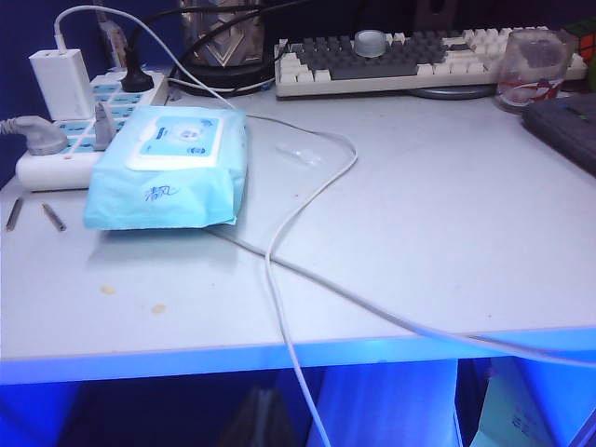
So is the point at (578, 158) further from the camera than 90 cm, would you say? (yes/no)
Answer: No
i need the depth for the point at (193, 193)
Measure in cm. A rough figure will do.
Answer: 33
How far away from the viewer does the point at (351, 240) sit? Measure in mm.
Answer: 354
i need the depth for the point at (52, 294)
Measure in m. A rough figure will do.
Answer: 0.31
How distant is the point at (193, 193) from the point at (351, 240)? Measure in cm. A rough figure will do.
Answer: 13
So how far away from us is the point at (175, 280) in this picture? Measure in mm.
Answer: 319
